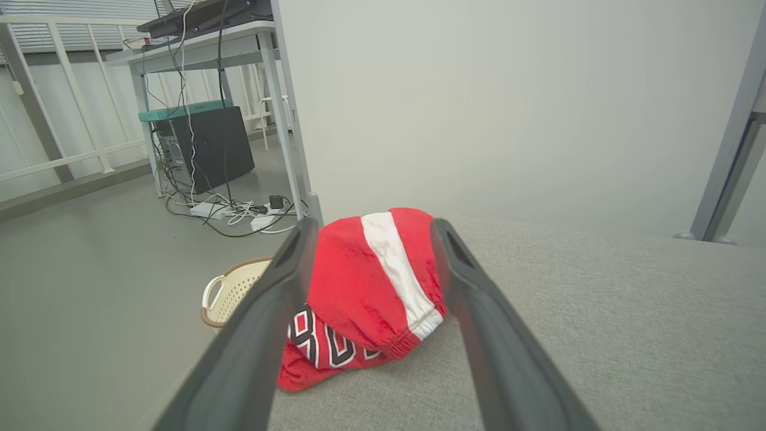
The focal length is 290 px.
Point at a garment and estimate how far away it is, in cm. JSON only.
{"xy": [373, 312], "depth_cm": 22.1}
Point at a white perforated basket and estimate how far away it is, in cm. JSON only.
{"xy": [237, 279], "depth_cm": 79.5}
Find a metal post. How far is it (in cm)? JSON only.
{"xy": [264, 36], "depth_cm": 96.2}
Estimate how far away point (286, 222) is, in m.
1.336
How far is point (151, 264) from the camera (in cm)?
115.2
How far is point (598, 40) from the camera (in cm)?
52.2
